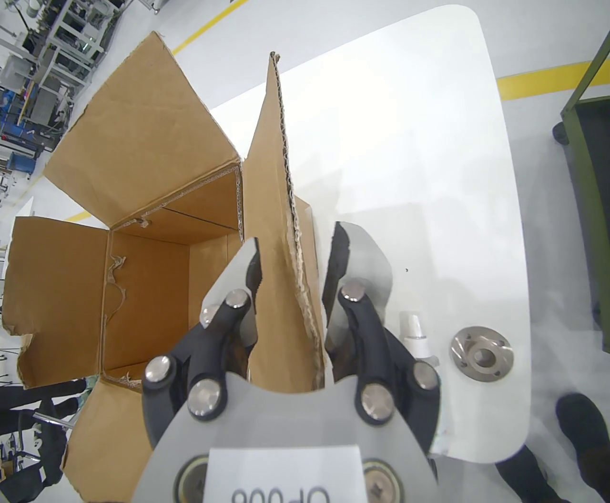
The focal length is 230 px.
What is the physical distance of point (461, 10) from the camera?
279 mm

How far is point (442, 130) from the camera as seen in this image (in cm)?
27.8

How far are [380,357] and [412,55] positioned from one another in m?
0.420

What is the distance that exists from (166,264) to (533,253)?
100.0 centimetres

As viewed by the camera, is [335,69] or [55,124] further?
[55,124]

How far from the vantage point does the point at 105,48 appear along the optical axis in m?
3.349

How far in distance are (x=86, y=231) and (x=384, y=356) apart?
451mm

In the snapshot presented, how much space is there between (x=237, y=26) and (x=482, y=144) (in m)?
2.119

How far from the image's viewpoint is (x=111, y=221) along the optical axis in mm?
362

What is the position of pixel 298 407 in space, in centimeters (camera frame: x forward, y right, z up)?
(5.4, 0.1, -3.9)

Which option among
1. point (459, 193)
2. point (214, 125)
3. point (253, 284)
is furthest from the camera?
point (459, 193)

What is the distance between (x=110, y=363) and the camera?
1.102 ft

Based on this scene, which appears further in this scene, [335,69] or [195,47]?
[195,47]

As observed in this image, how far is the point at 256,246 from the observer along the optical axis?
0.121 metres

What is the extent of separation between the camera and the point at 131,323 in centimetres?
37.3

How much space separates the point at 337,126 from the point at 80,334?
49.6cm

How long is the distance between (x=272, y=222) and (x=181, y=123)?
150mm

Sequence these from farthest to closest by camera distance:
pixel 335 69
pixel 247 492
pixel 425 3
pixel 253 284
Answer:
1. pixel 425 3
2. pixel 335 69
3. pixel 253 284
4. pixel 247 492

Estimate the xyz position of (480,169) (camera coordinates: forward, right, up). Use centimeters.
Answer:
(25.1, 21.7, 8.6)

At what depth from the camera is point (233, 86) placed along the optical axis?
1515mm

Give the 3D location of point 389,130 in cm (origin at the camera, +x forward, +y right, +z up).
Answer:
(31.5, 13.4, 16.1)

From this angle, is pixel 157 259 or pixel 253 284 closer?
pixel 253 284

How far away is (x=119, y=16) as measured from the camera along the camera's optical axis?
339.9cm
